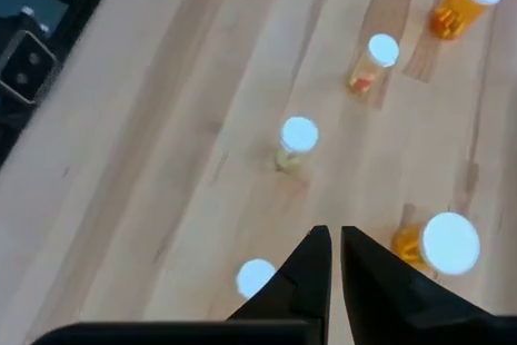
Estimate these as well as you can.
Assess: does a 20 cm forward motion of the gripper take the fingertips past the round white bottle cap at <299, 130>? Return a boolean.
true
Should the gripper translate right or left in the image frame to decrease separation from the small bottle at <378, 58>?
right
When the small bottle is moved to the round white bottle cap at <299, 130>, is the motion up or down in the image?
down
Compared to the small bottle, is the round white bottle cap at <299, 130> more to the left or to the right in this photo?
left
